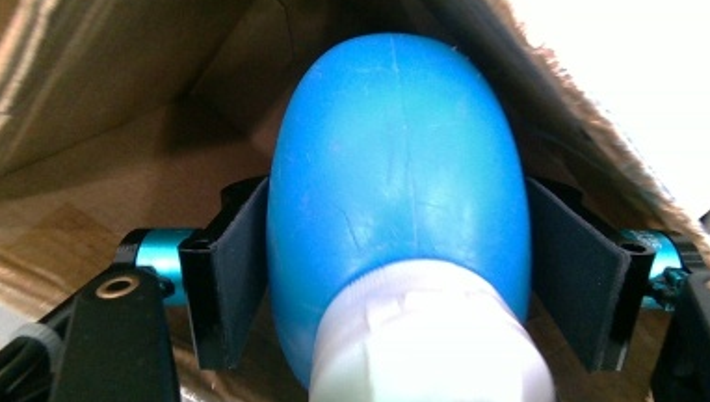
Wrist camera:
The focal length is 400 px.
1. Which one is more in the foreground, the point at column 547, row 67 or the point at column 616, row 84?
The point at column 547, row 67.
2. depth of the point at column 604, row 0
21.6 cm.
3. Has the point at column 71, row 101 got more than 7 cm of space between it and the camera? True or false?
True.
4. Where along the depth axis is the point at column 10, row 108, counting from the camera?
6.7 cm.
